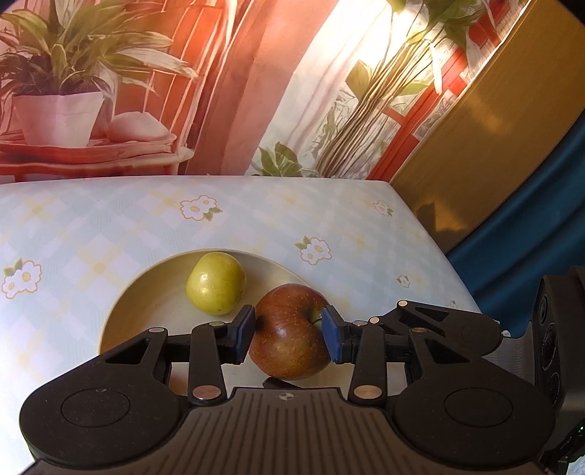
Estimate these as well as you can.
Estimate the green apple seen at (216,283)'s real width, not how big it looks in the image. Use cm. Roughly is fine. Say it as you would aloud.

four centimetres

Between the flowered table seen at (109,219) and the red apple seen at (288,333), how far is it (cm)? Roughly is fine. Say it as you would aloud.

twenty-one centimetres

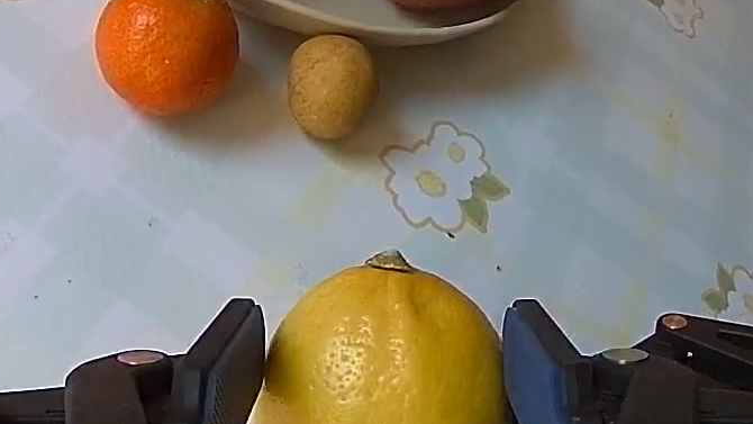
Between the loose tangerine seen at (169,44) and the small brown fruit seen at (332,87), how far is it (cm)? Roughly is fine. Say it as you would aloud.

five centimetres

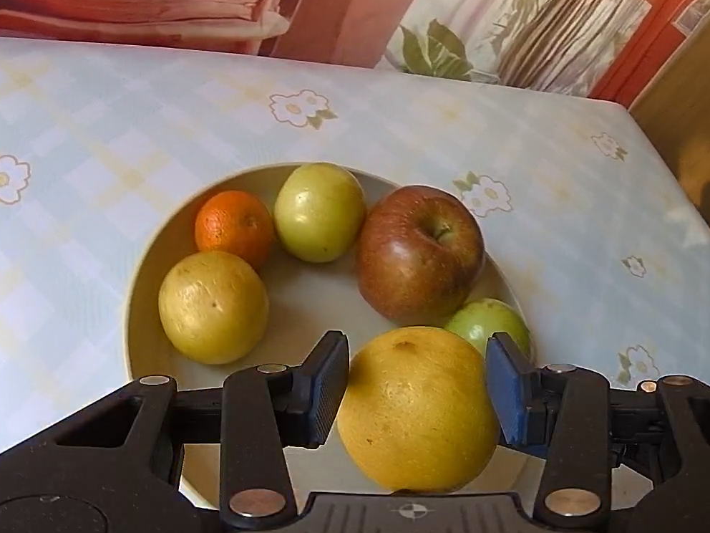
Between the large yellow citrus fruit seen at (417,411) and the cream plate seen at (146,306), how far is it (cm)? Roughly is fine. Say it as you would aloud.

twelve centimetres

